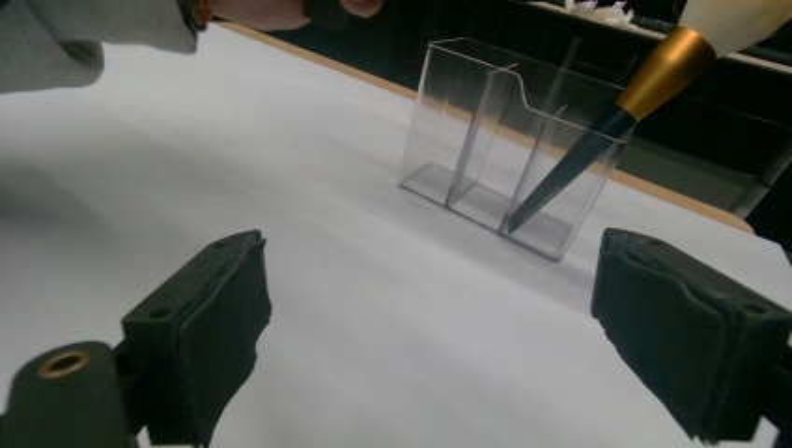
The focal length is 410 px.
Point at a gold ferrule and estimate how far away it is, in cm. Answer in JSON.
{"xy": [680, 58], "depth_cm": 21.0}
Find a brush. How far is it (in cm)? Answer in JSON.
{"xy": [723, 25], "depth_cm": 19.7}
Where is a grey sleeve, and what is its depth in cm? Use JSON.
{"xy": [56, 32], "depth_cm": 19.0}
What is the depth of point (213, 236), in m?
0.220
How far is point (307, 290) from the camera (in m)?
0.202
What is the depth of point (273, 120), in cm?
35.5
